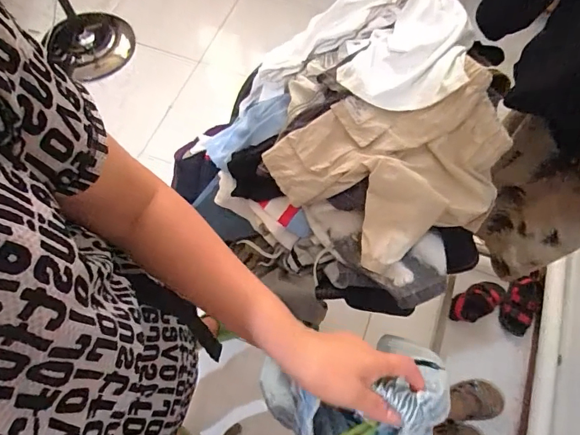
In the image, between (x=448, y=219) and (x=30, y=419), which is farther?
(x=448, y=219)

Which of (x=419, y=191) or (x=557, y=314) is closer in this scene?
(x=419, y=191)

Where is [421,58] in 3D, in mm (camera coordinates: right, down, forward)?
(198, -239, 629)

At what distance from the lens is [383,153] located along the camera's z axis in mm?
626

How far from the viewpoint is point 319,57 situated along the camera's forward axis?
0.71m

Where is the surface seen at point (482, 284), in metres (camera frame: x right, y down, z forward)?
(0.606, 0.211, 1.315)

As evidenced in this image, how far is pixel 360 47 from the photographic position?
0.69m

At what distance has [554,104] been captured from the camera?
67.3 cm

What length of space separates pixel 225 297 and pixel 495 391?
1142 millimetres

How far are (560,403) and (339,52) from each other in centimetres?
102.7

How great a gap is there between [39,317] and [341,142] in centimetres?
50.5

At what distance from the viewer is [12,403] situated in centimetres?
23.0

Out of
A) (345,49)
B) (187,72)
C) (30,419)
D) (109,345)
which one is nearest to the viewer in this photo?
(30,419)

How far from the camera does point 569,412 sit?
40.62 inches

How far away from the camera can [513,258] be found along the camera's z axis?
104.5 cm

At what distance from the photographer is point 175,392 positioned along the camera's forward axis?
44.0 cm

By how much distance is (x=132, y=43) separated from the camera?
1.86m

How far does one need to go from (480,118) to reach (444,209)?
0.469 feet

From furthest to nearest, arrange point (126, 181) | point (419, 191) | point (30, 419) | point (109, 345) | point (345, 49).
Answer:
point (345, 49)
point (419, 191)
point (126, 181)
point (109, 345)
point (30, 419)

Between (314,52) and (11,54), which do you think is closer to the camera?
(11,54)

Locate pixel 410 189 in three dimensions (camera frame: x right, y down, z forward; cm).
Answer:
(17.4, -4.1, 60.1)

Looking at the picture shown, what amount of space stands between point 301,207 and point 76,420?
0.48 m

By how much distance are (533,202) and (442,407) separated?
0.68m
